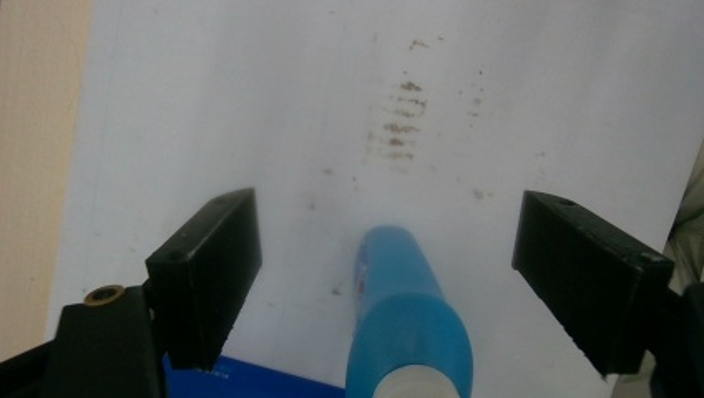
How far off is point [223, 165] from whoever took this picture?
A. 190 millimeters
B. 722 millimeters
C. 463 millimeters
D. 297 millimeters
D

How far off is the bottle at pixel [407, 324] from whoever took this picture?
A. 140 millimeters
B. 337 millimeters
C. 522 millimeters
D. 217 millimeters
A

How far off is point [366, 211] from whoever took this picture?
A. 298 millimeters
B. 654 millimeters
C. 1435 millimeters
A

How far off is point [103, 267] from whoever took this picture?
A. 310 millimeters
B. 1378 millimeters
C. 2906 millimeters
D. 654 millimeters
A

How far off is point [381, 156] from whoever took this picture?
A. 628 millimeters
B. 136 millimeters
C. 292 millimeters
C

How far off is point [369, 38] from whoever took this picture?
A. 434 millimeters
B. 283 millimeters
B

